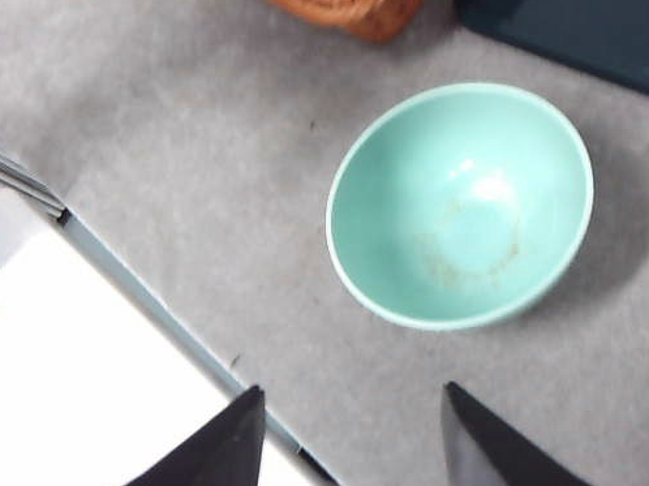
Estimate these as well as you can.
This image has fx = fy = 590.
[request] What distance separates the plate at column 627, row 18 from the camera? Round it. Don't use digits.
[reply] thirty-one centimetres
[request] The point at column 478, row 68 is how far from the plate at column 627, row 18? Round it. Don't use digits.
[reply] eight centimetres
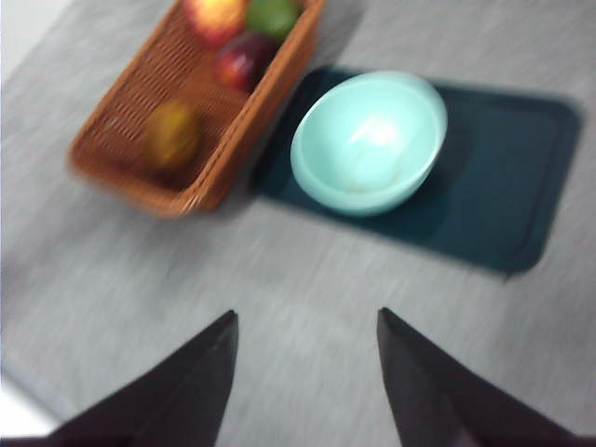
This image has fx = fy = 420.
[request] What distance separates the red-yellow apple at column 216, row 14 from the camera? Round it. Don't use digits.
[reply] forty-six centimetres
[request] The golden fruit at column 173, row 133 is how far from the dark red fruit at column 241, row 60? Round it. Don't use digits.
[reply] ten centimetres
